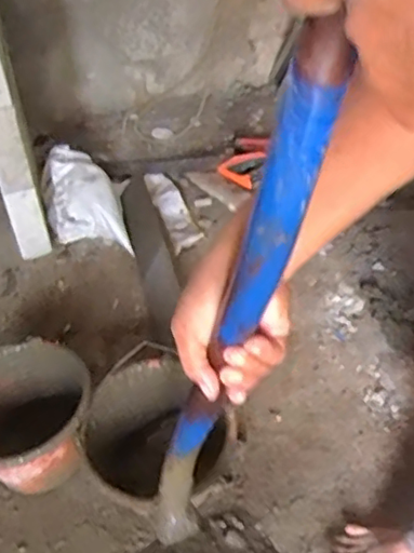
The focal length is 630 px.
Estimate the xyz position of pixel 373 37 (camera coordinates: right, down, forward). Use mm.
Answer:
(63, -91, 239)

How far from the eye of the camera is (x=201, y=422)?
603mm

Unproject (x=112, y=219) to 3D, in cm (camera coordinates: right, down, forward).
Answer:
(-21.8, -13.1, 144.0)

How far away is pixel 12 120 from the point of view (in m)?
1.21

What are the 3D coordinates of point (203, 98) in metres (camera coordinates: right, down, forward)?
(-0.010, -0.529, 1.844)

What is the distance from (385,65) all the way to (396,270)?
1.15 metres

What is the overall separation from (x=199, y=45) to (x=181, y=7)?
0.377ft

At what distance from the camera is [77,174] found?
145.3 cm

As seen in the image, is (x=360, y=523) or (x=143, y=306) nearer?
(x=360, y=523)

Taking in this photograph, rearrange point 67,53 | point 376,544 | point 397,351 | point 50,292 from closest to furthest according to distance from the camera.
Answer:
point 376,544, point 397,351, point 50,292, point 67,53

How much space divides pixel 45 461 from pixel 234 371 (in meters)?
0.57

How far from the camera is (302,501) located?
3.401 feet

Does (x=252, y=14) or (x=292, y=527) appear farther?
(x=252, y=14)

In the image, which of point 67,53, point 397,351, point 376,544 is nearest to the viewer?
point 376,544

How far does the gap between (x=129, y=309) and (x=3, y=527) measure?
1.559 ft

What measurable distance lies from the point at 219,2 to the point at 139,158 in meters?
0.47

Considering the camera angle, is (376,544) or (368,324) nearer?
(376,544)

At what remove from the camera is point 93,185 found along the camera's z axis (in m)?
1.45

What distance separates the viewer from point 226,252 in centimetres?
48.5

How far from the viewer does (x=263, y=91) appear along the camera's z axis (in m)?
1.91

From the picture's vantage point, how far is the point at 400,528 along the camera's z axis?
976 mm

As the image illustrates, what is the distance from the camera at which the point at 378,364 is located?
1206mm

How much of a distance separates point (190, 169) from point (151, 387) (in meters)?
0.74
